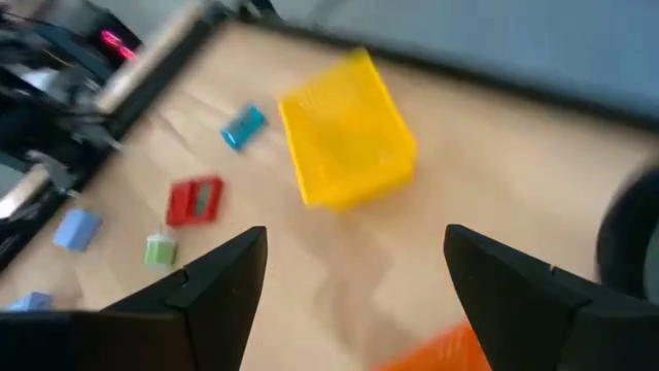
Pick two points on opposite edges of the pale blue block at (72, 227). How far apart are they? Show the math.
True size ≈ 4.8 cm
Opposite edges: (62, 222), (91, 238)
Apparent size = √((91 - 62)² + (238 - 222)²) = 33 px
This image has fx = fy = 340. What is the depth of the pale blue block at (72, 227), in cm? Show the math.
Distance from the camera = focal length × true size / apparent size = 340 × 4.8 / 33 = 49.5 cm
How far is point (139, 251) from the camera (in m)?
0.45
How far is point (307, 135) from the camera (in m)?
0.40
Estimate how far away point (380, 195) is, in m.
0.35
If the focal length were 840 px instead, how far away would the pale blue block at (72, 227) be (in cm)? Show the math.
Distance from the camera = focal length × true size / apparent size = 840 × 4.8 / 33 = 122.2 cm
